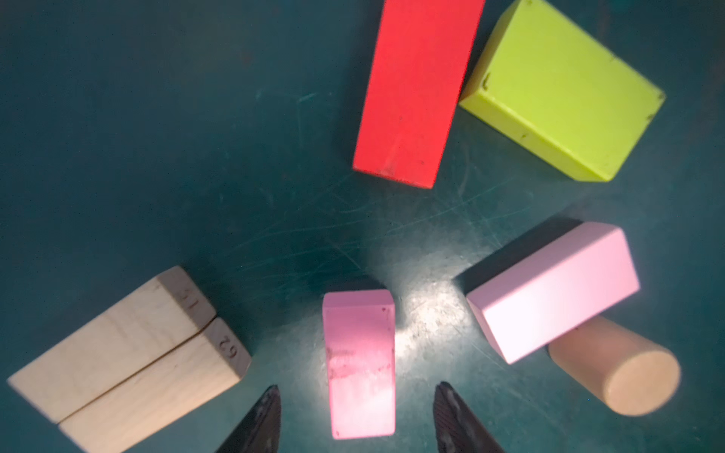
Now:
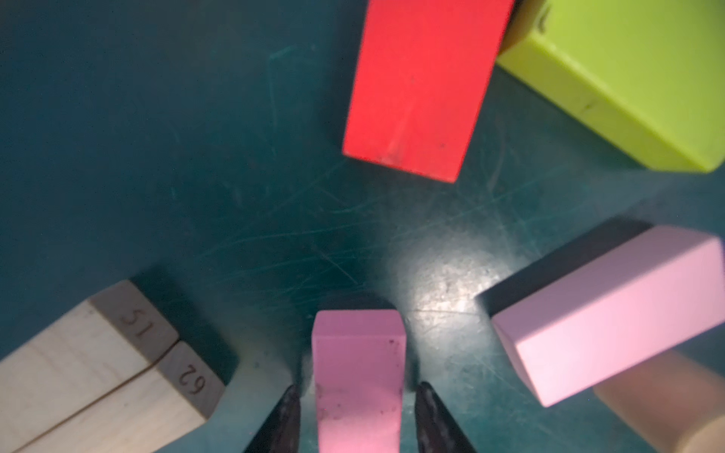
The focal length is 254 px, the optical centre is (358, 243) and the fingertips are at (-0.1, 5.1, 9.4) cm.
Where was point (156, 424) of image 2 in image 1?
[198, 383]
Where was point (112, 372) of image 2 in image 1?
[168, 338]
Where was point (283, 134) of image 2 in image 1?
[307, 154]
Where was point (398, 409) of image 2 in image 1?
[392, 366]
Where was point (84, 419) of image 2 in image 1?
[140, 379]
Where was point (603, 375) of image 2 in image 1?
[551, 336]
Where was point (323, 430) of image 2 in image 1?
[333, 388]
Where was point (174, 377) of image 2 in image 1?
[216, 343]
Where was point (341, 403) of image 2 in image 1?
[346, 363]
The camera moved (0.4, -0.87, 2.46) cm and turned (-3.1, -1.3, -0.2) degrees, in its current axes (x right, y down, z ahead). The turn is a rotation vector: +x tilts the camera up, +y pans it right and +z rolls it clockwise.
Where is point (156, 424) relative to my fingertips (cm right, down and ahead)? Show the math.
Same point in image 1: (198, 383)
Lens distortion: small
Without the rotation = (198, 383) rotated by (3.1, 1.3, 0.2) degrees = (210, 363)
Shift in y = 363 - 424 = -61 px
Pixels from centre = 363 - 243 = 120 px
Depth = (focal length * move down - pixels from centre * move ahead) / shift = (254 * (-0.87) - 120 * 2.46) / (-61) = (-220.98 - 295.2) / (-61) = -516.18 / (-61) = 8.5 cm
Right of the camera ~ -6.8 cm
Down from the camera ~ 5.6 cm
Offset = (right, down, depth) - fingertips = (-6.8, 5.6, 8.5) - (-0.1, 5.1, 9.4) = (-6.7, 0.5, -0.9) cm
Would closing now pinch that exact spot? no
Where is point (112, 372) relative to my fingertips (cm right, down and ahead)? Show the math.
Same point in image 1: (168, 338)
Lens distortion: small
Without the rotation = (168, 338) rotated by (3.1, 1.3, 0.2) degrees = (180, 321)
Shift in x = 180 - 112 = 68 px
Pixels from centre = 180 - 358 = -178 px
Depth = (focal length * move right - pixels from centre * move ahead) / shift = (254 * 0.4 - (-178) * 2.46) / 68 = (101.6 - (-437.88)) / 68 = 539.48 / 68 = 7.9 cm
Right of the camera ~ -7.7 cm
Down from the camera ~ 3.7 cm
Offset = (right, down, depth) - fingertips = (-7.7, 3.7, 7.9) - (-0.1, 5.1, 9.4) = (-7.6, -1.4, -1.5) cm
Would closing now pinch that exact spot? no
